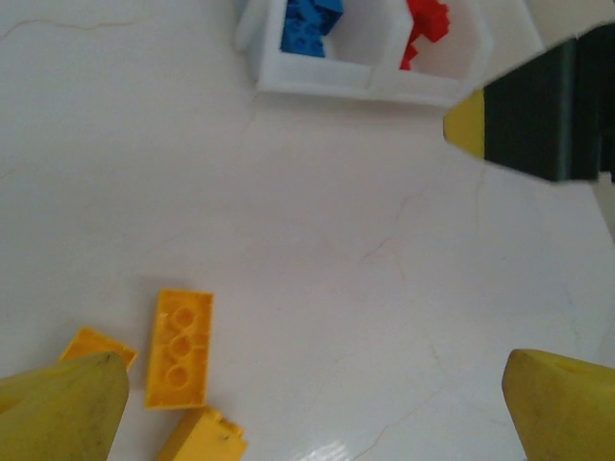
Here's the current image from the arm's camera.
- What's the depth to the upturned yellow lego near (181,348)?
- From the look of it, the upturned yellow lego near (181,348) is 21.4 cm from the camera.
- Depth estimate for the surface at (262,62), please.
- Looking through the camera, the surface at (262,62) is about 27.4 cm away.
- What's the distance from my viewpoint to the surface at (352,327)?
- From the viewpoint of this photo, the surface at (352,327) is 29.6 cm away.
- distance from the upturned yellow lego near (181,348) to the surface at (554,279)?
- In the real scene, the upturned yellow lego near (181,348) and the surface at (554,279) are separated by 44.7 cm, point to point.
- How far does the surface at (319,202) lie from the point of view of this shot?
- The depth of the surface at (319,202) is 31.5 cm.
